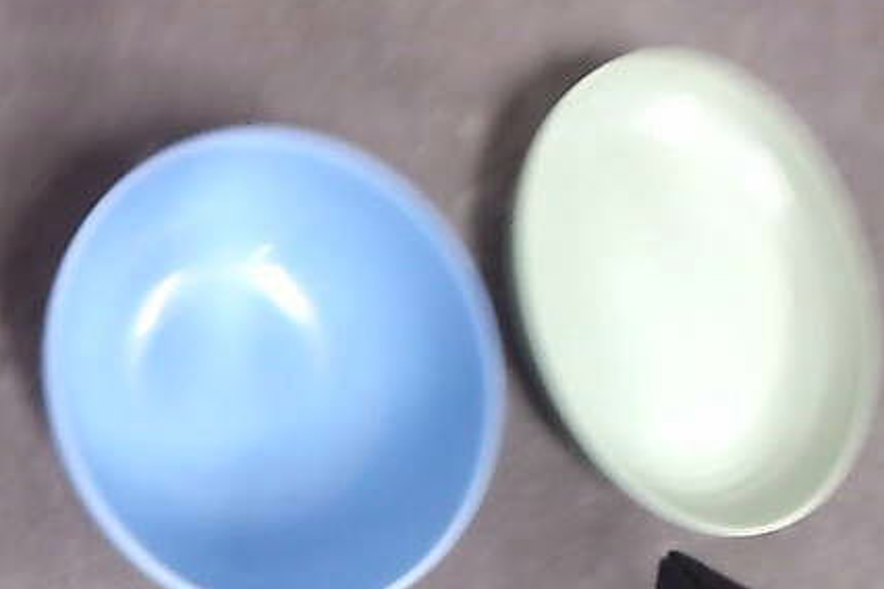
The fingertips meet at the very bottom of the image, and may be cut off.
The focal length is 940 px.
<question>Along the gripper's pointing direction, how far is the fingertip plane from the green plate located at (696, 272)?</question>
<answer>Still 0.292 meters.</answer>
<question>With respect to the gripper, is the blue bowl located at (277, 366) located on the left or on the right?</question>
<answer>Should be left.</answer>
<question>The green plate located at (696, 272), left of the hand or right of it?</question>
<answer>I'd say right.</answer>
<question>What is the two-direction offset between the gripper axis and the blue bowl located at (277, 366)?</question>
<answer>The gripper should go 0.013 meters left and 0.041 meters down.</answer>
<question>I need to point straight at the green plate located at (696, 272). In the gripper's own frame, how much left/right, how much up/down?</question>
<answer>You'd move 0.165 meters right and 0.038 meters down.</answer>
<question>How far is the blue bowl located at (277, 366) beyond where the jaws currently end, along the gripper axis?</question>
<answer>That'd be 0.186 meters.</answer>
